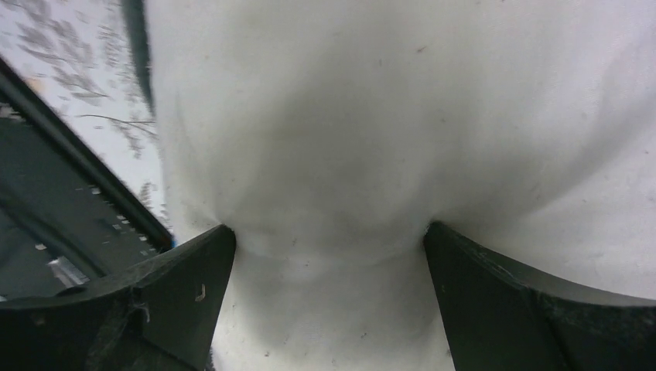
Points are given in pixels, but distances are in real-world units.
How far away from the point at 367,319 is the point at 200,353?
0.074 meters

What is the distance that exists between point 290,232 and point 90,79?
0.209 m

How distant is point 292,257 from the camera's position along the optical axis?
0.146 meters

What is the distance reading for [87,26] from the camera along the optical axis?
0.232 meters

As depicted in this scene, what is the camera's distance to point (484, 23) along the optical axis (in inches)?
4.64

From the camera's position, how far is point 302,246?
0.143 meters

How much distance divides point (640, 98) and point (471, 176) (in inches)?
2.54

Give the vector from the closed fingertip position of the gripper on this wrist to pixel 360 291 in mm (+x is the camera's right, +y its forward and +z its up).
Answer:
(14, 0, -28)

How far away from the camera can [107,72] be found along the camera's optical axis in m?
0.238

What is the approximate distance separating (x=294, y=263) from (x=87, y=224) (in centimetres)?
20.4

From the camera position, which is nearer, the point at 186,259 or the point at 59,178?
the point at 186,259

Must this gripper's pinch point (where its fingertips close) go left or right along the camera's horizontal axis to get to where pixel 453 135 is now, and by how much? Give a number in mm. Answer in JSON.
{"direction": "right", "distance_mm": 47}

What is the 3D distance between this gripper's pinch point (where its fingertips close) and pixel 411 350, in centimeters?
6.9

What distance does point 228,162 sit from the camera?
0.135m

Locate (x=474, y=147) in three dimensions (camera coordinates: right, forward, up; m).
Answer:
(0.055, 0.128, 0.016)

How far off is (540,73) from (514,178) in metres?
0.039

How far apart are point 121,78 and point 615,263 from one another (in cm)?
31.0

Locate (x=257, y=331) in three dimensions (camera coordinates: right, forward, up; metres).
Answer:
(-0.035, 0.158, -0.067)

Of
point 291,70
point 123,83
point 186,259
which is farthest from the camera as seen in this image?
point 123,83

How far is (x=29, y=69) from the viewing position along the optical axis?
23.6cm

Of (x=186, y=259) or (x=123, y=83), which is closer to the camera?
(x=186, y=259)

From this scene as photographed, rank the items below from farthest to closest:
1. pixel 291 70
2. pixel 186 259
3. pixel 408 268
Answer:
1. pixel 408 268
2. pixel 291 70
3. pixel 186 259

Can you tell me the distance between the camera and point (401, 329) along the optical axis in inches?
6.03

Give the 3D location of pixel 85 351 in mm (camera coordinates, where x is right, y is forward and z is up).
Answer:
(-45, 60, -29)

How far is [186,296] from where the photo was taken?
10.0 cm

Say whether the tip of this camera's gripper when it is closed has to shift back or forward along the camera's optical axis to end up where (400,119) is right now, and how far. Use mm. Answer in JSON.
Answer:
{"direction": "back", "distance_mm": 23}

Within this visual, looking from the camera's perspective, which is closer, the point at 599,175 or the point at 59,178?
the point at 599,175
